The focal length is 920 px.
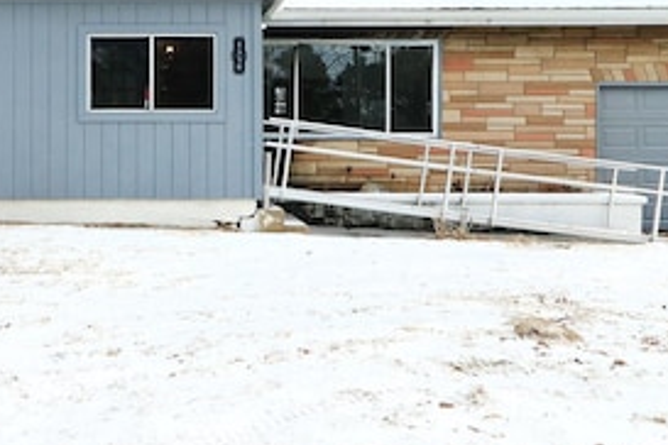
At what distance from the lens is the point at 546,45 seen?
38.4 ft

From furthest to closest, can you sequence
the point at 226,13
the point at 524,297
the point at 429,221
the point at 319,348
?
1. the point at 429,221
2. the point at 226,13
3. the point at 524,297
4. the point at 319,348

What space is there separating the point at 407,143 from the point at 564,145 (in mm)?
2040

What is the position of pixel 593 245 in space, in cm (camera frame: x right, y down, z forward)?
(276, 21, 1036)

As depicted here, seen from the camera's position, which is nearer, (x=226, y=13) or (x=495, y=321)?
(x=495, y=321)

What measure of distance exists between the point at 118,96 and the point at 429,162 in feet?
12.7

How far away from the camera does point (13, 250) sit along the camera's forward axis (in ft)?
25.9

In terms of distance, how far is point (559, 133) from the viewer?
11.9 m

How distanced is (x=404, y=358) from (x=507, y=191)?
7.44 m

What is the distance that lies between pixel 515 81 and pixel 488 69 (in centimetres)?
37

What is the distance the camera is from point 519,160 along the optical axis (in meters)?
11.9

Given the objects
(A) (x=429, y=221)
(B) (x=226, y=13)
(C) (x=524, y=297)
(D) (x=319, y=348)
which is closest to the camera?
(D) (x=319, y=348)

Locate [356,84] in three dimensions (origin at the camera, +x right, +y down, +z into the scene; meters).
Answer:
(0.27, -1.78, 11.67)

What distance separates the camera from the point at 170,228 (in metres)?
9.84

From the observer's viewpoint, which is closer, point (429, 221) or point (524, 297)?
point (524, 297)

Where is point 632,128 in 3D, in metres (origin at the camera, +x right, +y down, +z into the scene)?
(3.75, -1.23, 12.04)

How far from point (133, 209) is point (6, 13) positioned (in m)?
2.56

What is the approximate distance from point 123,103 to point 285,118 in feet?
8.08

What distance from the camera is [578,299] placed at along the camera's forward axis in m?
6.64

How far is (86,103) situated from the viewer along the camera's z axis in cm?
969

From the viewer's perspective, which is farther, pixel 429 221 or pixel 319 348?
pixel 429 221

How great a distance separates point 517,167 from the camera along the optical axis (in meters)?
11.9

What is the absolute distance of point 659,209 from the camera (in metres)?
11.1
